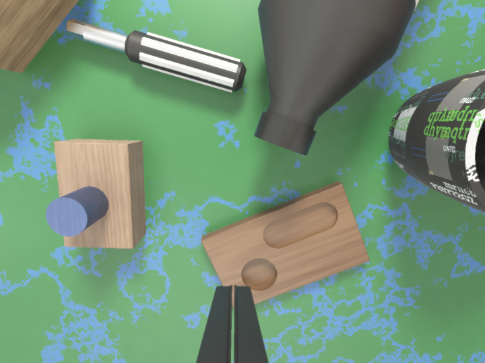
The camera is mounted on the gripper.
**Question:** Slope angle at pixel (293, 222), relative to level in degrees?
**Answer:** 0°.

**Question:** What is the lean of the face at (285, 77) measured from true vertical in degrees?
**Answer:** 43°.

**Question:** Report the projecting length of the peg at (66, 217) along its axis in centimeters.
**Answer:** 2.5 centimetres.

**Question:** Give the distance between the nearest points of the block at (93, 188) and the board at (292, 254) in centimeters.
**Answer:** 3.9 centimetres.

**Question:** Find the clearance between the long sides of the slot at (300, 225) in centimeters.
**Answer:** 2.0 centimetres.

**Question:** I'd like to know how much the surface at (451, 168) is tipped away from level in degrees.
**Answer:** 90°.

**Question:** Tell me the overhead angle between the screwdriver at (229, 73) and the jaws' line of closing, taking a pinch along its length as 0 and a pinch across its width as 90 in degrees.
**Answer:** 15°.

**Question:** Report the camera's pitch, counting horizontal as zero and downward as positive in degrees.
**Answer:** 78°.

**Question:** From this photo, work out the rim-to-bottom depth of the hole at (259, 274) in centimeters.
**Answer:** 0.7 centimetres.

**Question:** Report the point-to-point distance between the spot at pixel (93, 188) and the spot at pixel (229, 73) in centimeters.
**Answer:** 10.1 centimetres.

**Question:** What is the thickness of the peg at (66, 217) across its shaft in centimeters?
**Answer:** 2.1 centimetres.

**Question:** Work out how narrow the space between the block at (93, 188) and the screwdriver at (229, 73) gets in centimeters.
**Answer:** 4.4 centimetres.

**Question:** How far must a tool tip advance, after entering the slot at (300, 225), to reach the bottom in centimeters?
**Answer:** 0.4 centimetres.

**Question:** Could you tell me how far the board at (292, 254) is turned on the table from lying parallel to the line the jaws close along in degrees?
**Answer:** 24°.

